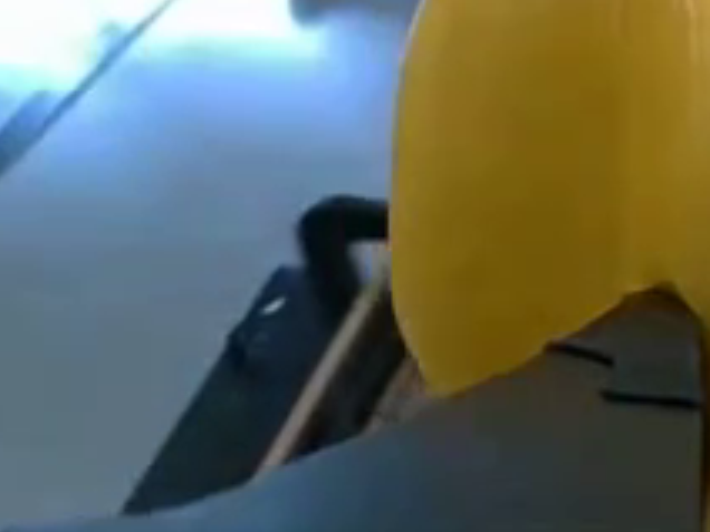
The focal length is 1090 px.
How far does the surface at (x=55, y=31) lie from the point of view of this shot? Report lengths in feet. Leave out the unit.
7.8
Would you say the surface at (x=671, y=229) is behind the surface at (x=128, y=439), depth-wise, from the camera's view? Reply YES or NO.
NO
Camera distance of the surface at (x=386, y=18)? Report lengths in feet. Leave out the unit.
7.2
Give me the depth of the surface at (x=252, y=51). Report lengths in feet. Leave out the unit.
7.2
Kindly provide the distance between the surface at (x=252, y=51) and the surface at (x=671, y=229). Report lengths in feet. Leave out the unit.
7.1
is the surface at (x=343, y=316) more distant from the lens than the surface at (x=149, y=98)
Reply YES or NO.
NO
